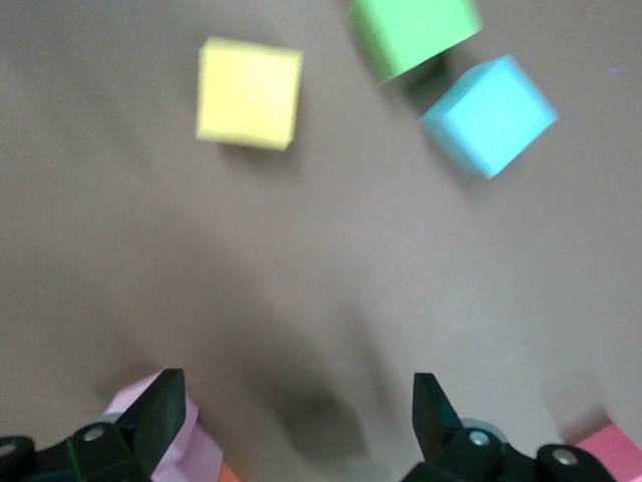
<question>Is the green block at 402,32 found on the right side of the jaws from the camera's view? Return JSON.</question>
<answer>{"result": true}</answer>
<question>Which one, up or down in the camera frame, makes the tool point straight at the blue block at 494,112? Return JSON.</question>
<answer>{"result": "up"}</answer>
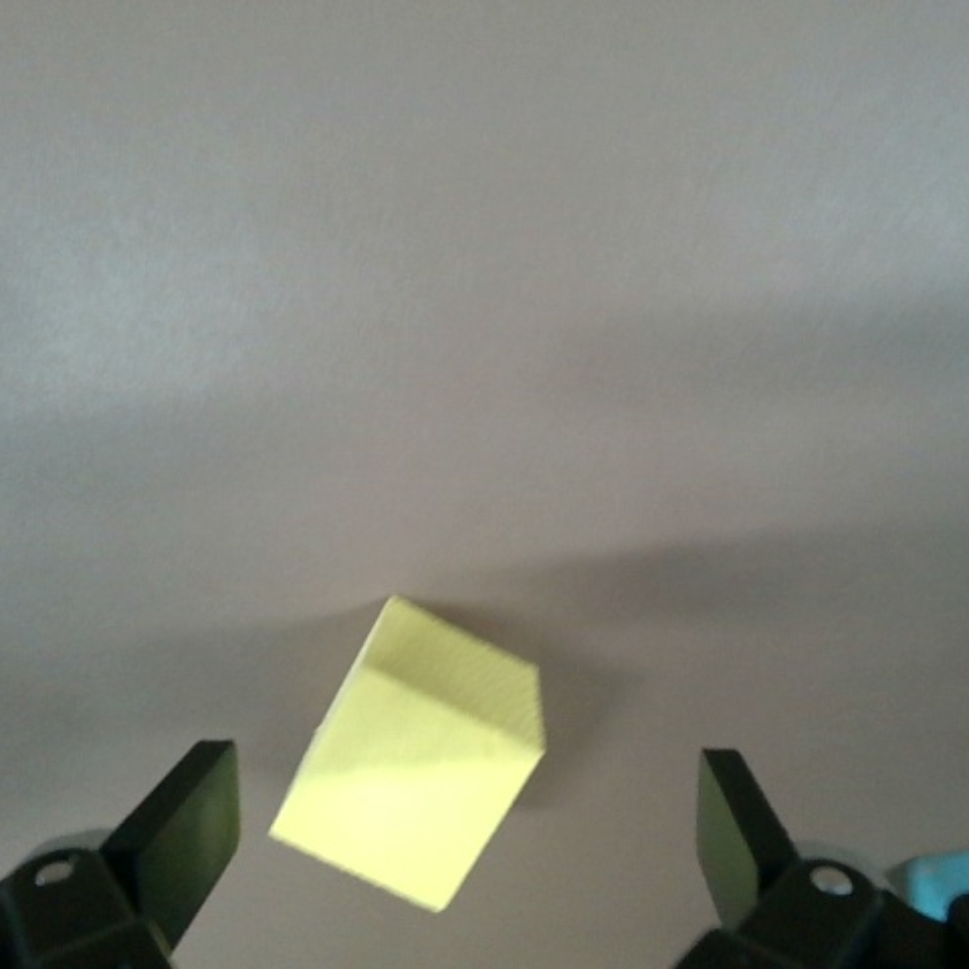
<question>Is the yellow block at 424,747 found on the right side of the jaws from the camera's view? Return JSON.</question>
<answer>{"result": false}</answer>
